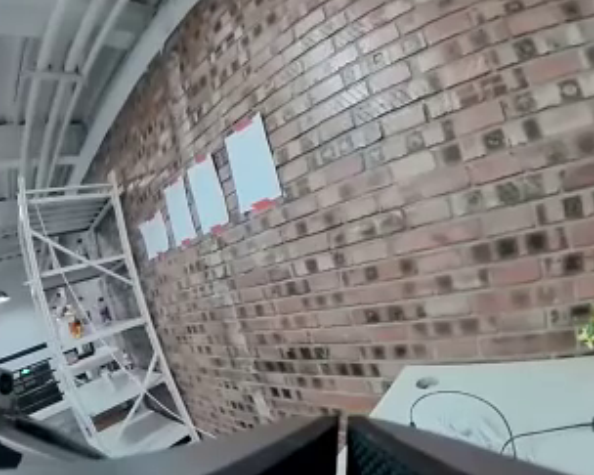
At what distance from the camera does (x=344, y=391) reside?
0.91 meters

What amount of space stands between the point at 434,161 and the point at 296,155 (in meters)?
0.43

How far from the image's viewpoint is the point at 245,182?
1.08m

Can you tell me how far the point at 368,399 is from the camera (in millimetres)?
853

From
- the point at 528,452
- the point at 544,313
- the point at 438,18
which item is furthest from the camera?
the point at 438,18

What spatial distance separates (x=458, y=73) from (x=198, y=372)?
176.7cm

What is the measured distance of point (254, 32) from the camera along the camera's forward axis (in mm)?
976

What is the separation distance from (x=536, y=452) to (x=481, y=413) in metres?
0.15

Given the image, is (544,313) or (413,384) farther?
(413,384)

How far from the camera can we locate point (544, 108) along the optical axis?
0.48m

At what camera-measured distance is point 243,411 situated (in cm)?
133.4

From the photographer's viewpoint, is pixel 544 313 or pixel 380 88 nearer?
pixel 544 313

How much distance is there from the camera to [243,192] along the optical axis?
1090mm

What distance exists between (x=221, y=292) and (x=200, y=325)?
1.026 ft

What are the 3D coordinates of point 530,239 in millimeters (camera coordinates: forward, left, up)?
(526, -509, 8)

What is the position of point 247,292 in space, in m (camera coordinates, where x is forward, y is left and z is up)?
(1.155, 0.200, -0.214)

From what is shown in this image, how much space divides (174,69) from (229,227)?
0.85 meters

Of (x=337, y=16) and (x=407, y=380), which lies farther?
(x=337, y=16)

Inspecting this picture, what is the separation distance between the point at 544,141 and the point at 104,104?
2.55 meters

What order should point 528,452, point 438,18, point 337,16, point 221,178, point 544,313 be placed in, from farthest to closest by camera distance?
point 221,178, point 337,16, point 438,18, point 544,313, point 528,452

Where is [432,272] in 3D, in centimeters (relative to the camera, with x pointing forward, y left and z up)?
(68.4, -34.1, -8.5)

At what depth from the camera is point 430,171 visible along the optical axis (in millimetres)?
662

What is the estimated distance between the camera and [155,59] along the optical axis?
4.744 ft
